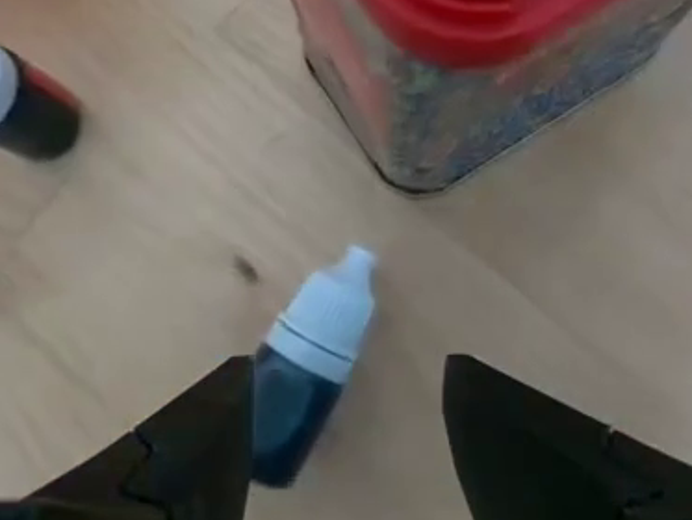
Input: Q: distance between the red-lidded jar at x=511, y=51 and the small dark-blue bottle at x=305, y=381 (millimeters)?
Output: 74
Input: Q: distance between pixel x=52, y=218 and pixel x=455, y=314 (millimeters)?
Output: 94
Input: Q: distance between pixel x=169, y=175 and pixel x=140, y=116 (millimeters)?
Output: 16
Input: Q: distance between pixel x=303, y=381 and pixel x=110, y=392 (millimeters)?
Output: 49
Input: Depth of the red-lidded jar at x=511, y=51 from the viewer (millimeters)?
Output: 58
Input: Looking at this photo, what's the depth of pixel x=52, y=218 (millimeters)?
Output: 136
Input: Which is closer: pixel x=140, y=116, pixel x=303, y=381?
Output: pixel x=303, y=381
